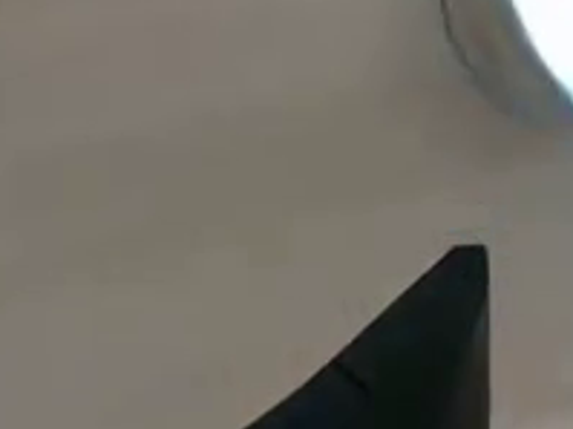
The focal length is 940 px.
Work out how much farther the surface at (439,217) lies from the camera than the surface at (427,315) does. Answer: approximately 11.8 cm
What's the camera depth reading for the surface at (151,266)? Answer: approximately 21.1 cm
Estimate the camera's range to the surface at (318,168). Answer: approximately 20.4 cm
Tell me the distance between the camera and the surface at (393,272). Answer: approximately 20.6 cm
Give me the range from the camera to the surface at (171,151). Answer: approximately 20.7 cm
